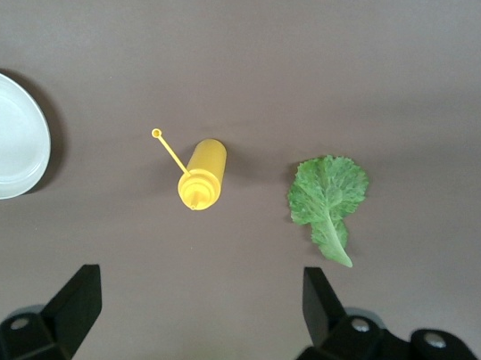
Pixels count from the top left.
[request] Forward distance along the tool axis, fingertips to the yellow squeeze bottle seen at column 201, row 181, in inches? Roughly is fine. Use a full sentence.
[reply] Moving straight along its axis, the tool tip reaches the level of the yellow squeeze bottle seen at column 201, row 181 after 8in.
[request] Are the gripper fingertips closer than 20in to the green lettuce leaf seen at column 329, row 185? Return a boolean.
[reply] true
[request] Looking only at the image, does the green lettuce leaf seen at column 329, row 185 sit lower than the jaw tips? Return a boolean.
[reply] False.
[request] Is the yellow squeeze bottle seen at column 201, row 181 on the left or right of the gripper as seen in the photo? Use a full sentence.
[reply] To reach the yellow squeeze bottle seen at column 201, row 181, the hand has to go left.
